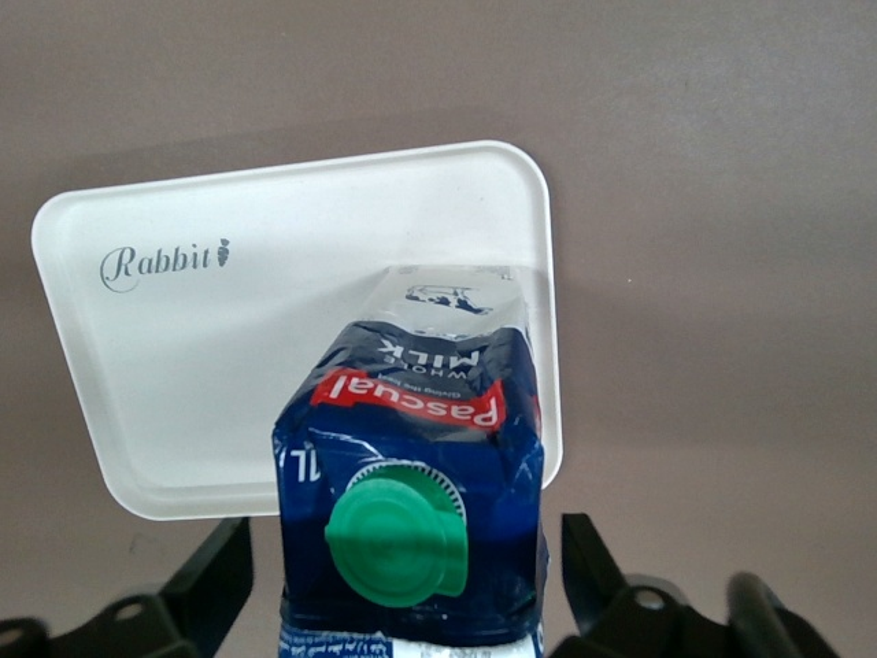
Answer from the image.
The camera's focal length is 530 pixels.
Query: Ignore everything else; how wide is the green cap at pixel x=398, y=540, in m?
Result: 0.032
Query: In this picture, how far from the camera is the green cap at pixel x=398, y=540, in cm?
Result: 12.2
